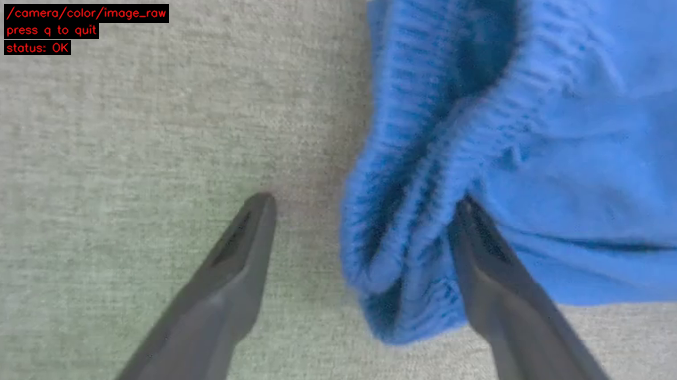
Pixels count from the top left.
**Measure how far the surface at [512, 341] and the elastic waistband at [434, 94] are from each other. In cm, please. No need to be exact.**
5cm

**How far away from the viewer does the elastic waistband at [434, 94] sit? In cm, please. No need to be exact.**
9cm

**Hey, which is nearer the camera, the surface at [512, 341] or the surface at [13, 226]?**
The surface at [512, 341]

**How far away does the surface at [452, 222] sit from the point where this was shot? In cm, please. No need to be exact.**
10cm

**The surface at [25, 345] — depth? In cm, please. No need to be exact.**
11cm

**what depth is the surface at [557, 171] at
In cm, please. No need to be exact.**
10cm

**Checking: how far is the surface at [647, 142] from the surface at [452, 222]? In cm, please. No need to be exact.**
6cm

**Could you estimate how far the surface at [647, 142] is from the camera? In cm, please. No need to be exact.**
11cm

